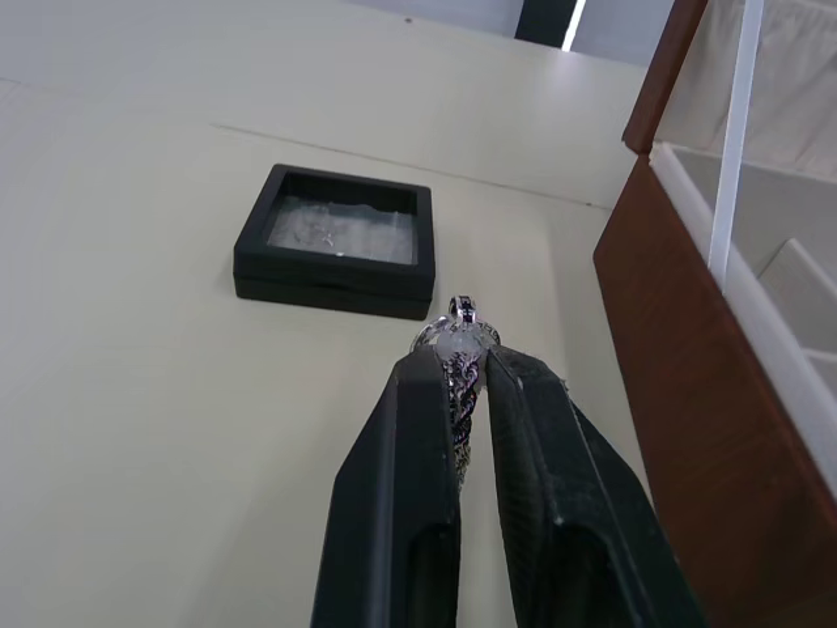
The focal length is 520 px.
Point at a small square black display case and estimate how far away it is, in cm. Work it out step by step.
Location: (275, 274)
Edges: (243, 229), (432, 252)
Size in pixels = √((432 - 243)² + (252 - 229)²) = 190 px
Actual size ≈ 6.7 cm
Distance from the camera = focal length · actual size / size in pixels = 520 · 6.7 / 190 = 18.3 cm
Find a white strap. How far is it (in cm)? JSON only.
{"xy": [716, 264], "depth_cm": 14.2}
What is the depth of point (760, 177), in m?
0.206
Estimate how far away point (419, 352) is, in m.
0.092
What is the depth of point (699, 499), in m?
0.122
